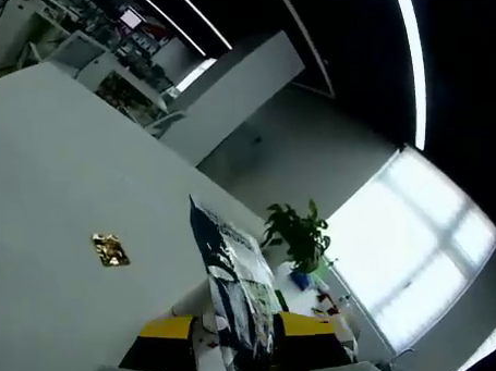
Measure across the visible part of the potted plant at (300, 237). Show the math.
Physical size ≈ 36.9 cm
Edges: (272, 205), (320, 260)
Size in the image = √((320 − 272)² + (260 − 205)²) = 73 px
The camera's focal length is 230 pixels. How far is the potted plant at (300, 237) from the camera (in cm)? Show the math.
Depth = focal length × physical size / size in the image = 230 × 36.9 / 73 = 116.3 cm
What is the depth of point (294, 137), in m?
3.27
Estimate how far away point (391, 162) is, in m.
2.33
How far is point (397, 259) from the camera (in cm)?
193.7
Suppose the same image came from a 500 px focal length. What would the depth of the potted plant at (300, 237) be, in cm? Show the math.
Depth = focal length × physical size / size in the image = 500 × 36.9 / 73 = 252.7 cm
